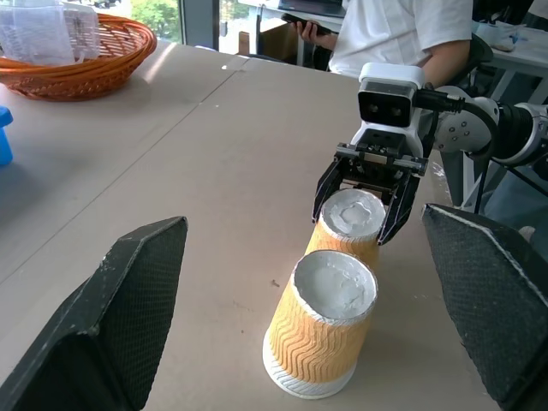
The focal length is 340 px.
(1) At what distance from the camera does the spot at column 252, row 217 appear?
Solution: around 35.1 cm
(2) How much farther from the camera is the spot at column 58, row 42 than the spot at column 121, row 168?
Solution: around 9.8 cm
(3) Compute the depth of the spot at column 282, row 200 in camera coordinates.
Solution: around 37.8 cm
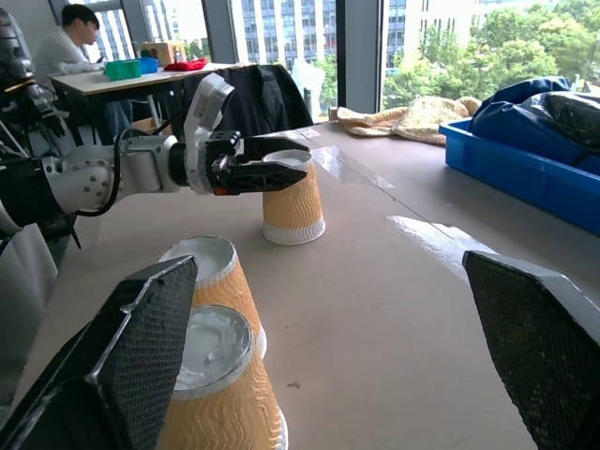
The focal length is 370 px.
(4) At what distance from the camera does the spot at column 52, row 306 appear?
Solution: around 34.4 cm
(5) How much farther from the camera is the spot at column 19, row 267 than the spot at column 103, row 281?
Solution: around 38.7 cm
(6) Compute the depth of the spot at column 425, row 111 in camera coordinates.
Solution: around 68.3 cm
